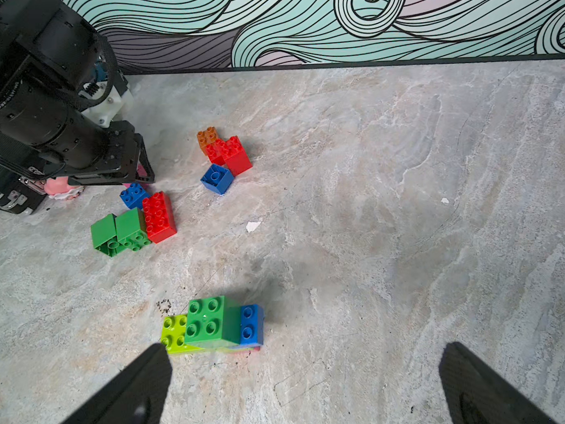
Input: To push the lime brick at pixel (174, 323) off the farther of the photo's left and right edges, which side of it do I poke, left or right?
Output: left
Input: If a horizontal line sweeps down the photo from its top edge, which would it touch first, the lime brick at pixel (174, 323) or the square blue brick at pixel (218, 178)?
Output: the square blue brick
Input: Shifting the gripper to the camera's left: is that moving closer to the square blue brick at pixel (218, 178)?
Output: yes
Input: If one sentence says the lime brick at pixel (174, 323) is not left of centre and another says the lime brick at pixel (174, 323) is not right of centre, which sentence is wrong, the first or the second?
Output: the first
Input: If you pan a magnifier upward starting at the photo's bottom edge, which of the square blue brick at pixel (218, 178) or the lime brick at pixel (174, 323) does it pass over first?
Output: the lime brick
